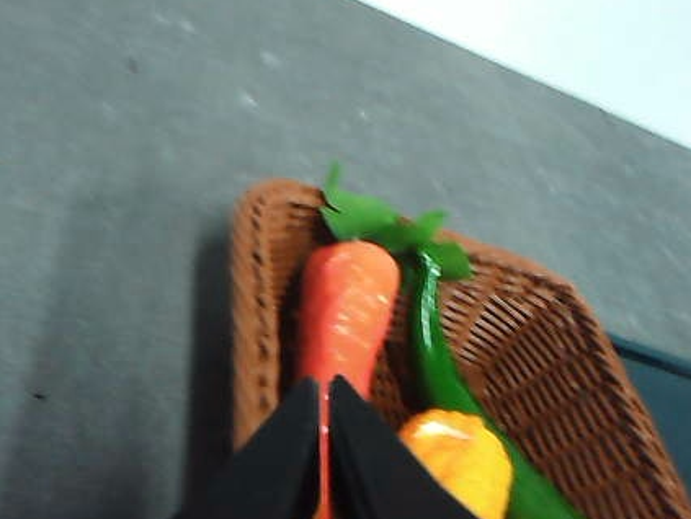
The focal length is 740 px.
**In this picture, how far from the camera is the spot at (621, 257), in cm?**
Approximately 60.7 centimetres.

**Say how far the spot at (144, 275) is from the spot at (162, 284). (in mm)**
9 millimetres

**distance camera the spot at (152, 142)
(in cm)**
I'd estimate 41.7 centimetres.

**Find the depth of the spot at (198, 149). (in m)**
Its depth is about 0.434 metres.

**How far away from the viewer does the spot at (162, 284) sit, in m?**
The camera is 0.345 metres from the spot at (162, 284).

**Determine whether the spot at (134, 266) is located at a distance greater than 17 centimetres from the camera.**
Yes.

